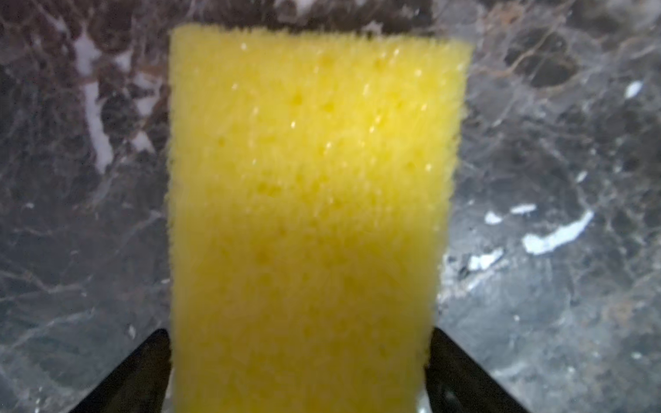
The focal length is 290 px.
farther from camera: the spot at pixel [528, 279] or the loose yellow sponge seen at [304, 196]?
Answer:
The spot at pixel [528, 279].
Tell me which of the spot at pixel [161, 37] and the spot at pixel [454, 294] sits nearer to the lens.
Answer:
The spot at pixel [161, 37].
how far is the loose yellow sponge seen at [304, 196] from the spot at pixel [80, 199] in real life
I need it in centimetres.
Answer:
7.7 centimeters.
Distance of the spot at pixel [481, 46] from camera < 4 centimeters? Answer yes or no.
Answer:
No.
